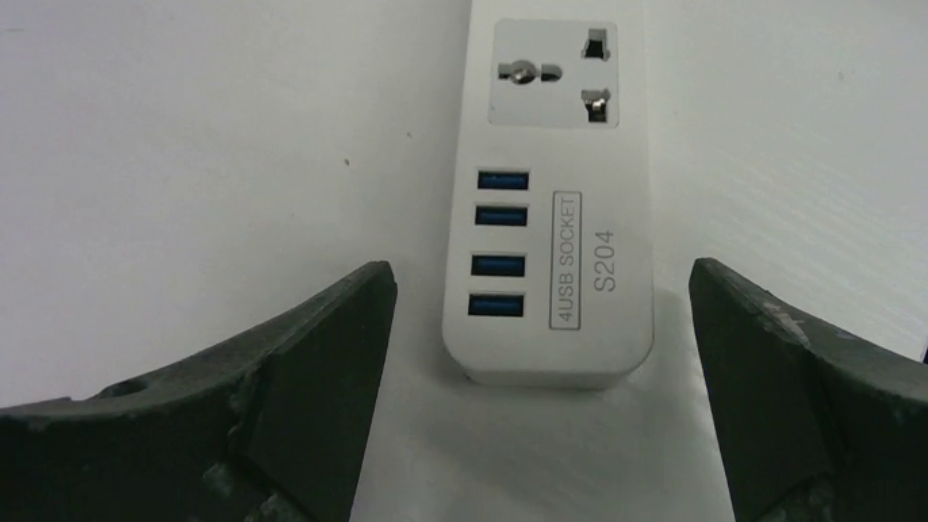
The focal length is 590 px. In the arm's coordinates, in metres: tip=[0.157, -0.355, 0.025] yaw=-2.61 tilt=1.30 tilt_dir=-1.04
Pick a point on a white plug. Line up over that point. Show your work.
White plug: pixel (547, 318)
Spot straight below the gripper: (542, 272)
Offset right in the image ≈ 0.001 m
Offset up in the image ≈ -0.014 m
Image right, in the arm's axes = (cos(yaw), sin(yaw)) = (cos(-2.61), sin(-2.61)) = (-0.862, -0.507)
Image up, in the arm's axes = (-sin(yaw), cos(yaw)) = (0.507, -0.862)
Move = offset right × image right + offset up × image up = 0.001 × (-0.862, -0.507) + (-0.014) × (0.507, -0.862) = (-0.008, 0.012) m
Target = tip + move = (0.157, -0.355) + (-0.008, 0.012) = (0.149, -0.343) m
Length of the move = √((-0.008)² + 0.012²) = 0.014 m
Lined up before the move (within 0.02 m)? 0.014 < 0.02, so yes
